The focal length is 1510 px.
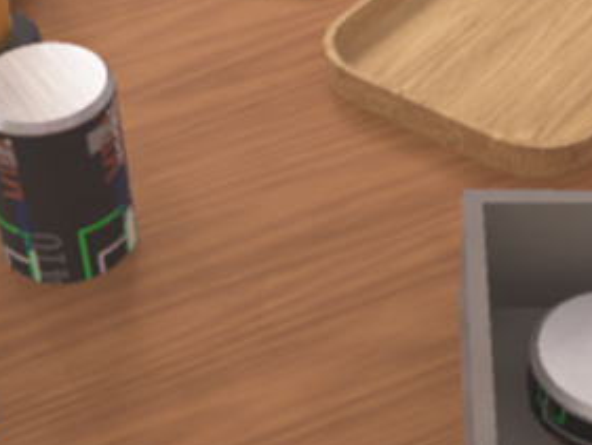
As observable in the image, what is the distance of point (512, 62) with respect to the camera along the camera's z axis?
3.060 ft

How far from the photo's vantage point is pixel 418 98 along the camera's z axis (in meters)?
0.879

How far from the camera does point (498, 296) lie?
2.530 feet

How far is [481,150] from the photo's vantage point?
0.863m

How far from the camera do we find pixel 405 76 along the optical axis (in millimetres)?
926

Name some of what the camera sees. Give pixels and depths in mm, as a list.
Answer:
- tray (525, 41): 949 mm

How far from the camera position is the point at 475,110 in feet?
2.948
